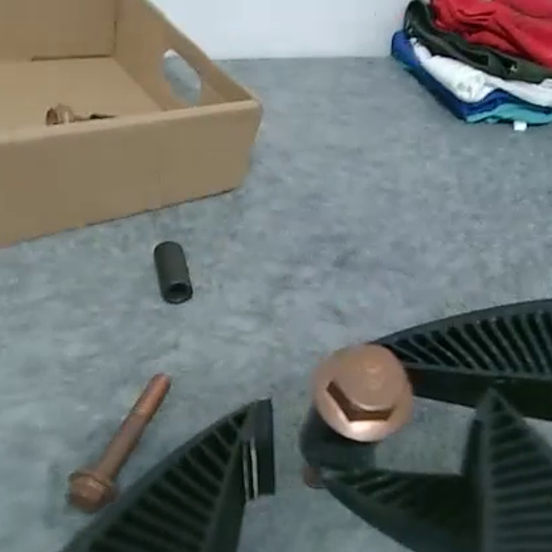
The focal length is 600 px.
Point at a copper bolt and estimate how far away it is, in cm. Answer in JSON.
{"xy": [93, 490], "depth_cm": 23.8}
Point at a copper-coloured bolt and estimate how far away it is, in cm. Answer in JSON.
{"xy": [367, 391], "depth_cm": 11.9}
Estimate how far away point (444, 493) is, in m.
0.12
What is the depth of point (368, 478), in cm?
12.9
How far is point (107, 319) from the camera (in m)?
0.31
